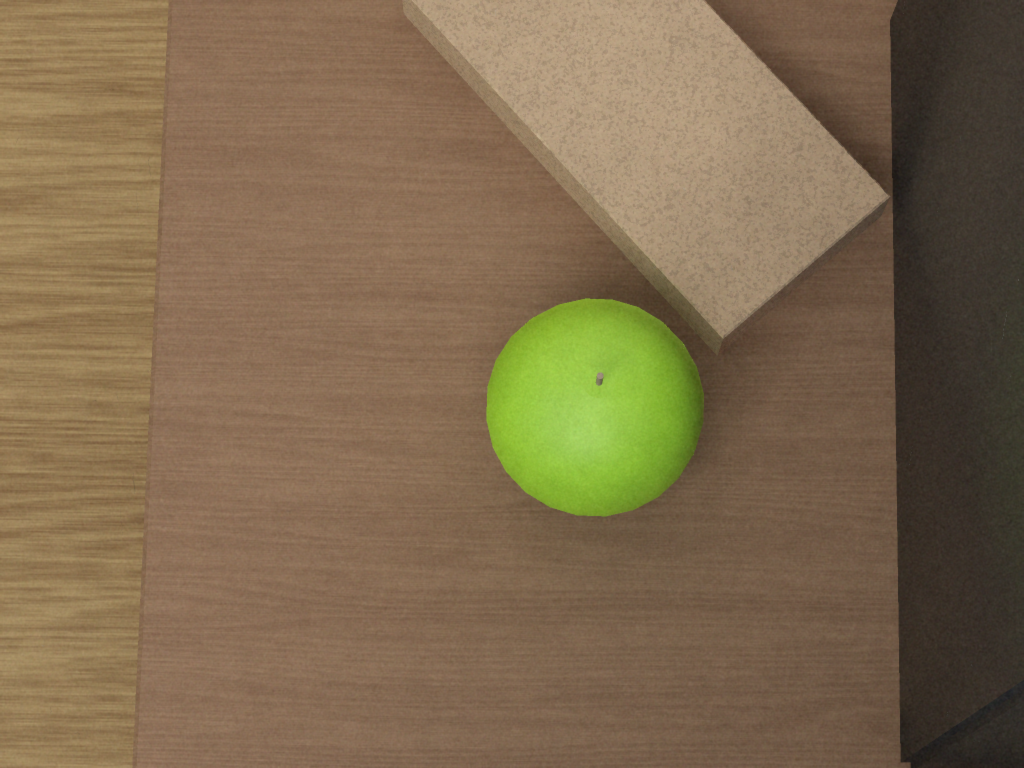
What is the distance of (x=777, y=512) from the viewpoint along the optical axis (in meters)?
1.019

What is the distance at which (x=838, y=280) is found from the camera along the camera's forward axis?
3.423 ft

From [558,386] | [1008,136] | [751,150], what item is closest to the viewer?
[1008,136]

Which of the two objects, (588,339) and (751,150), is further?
(751,150)

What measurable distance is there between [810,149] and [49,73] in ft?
2.663

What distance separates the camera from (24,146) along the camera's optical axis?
169.7 centimetres

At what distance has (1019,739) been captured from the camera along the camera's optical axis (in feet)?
2.900

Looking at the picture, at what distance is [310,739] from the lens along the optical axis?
0.996m

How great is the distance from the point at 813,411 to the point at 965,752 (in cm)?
16.5

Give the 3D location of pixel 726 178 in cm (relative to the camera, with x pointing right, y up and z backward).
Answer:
(8.5, 8.2, -102.5)

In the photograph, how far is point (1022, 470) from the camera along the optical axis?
2.548 feet

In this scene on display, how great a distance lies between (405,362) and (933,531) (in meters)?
0.228

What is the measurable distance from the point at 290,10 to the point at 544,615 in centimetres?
27.4

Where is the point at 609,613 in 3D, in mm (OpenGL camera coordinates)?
(38, -90, -1009)

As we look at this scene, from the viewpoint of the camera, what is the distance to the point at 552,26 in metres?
1.040

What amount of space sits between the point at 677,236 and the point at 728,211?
0.90 inches

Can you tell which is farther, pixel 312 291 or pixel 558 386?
pixel 312 291

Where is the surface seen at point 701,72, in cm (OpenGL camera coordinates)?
(7.6, 12.5, -103.6)

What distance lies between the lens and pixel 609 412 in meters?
0.951

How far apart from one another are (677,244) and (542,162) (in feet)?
0.235

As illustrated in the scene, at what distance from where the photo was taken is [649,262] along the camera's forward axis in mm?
1021

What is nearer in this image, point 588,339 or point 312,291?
point 588,339

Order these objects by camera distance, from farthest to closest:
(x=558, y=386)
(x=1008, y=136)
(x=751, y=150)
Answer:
(x=751, y=150) > (x=558, y=386) > (x=1008, y=136)
